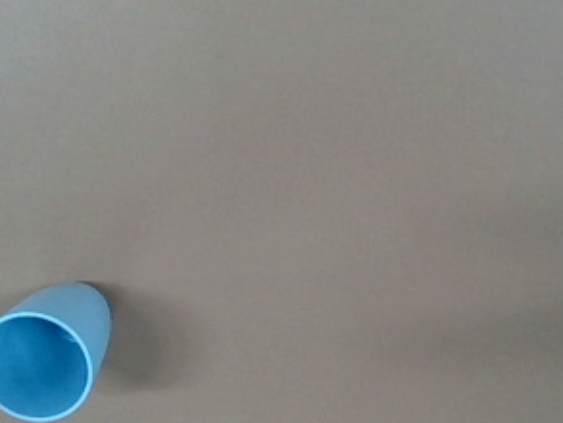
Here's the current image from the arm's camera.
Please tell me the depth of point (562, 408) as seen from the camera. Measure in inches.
23.0 inches
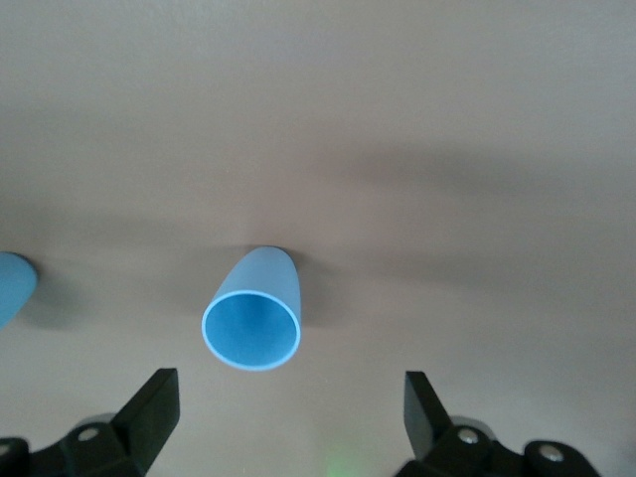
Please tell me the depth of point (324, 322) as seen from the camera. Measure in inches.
16.7 inches
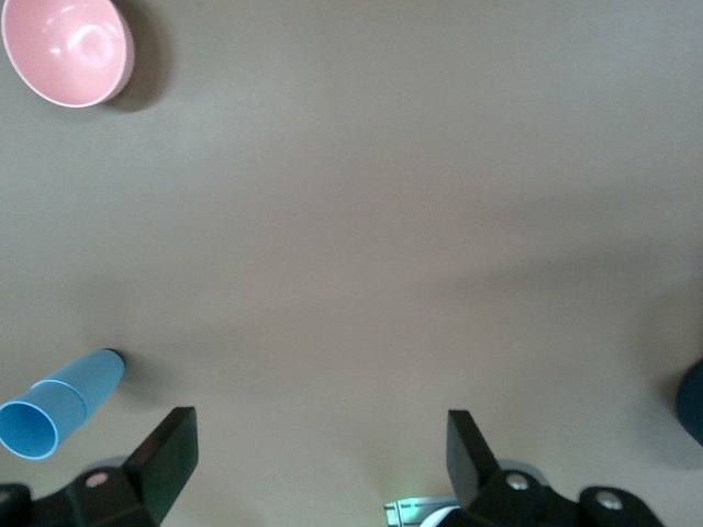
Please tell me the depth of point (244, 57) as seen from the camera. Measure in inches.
19.5 inches
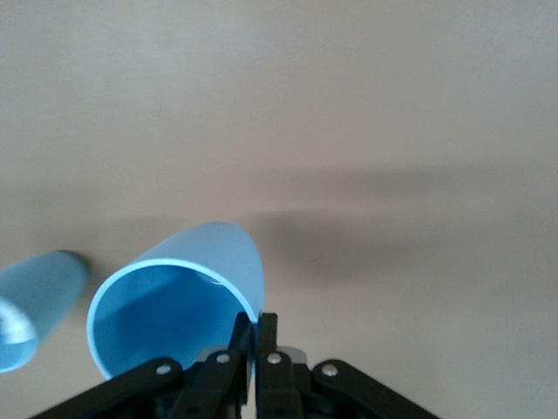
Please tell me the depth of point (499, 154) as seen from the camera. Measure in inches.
13.1 inches
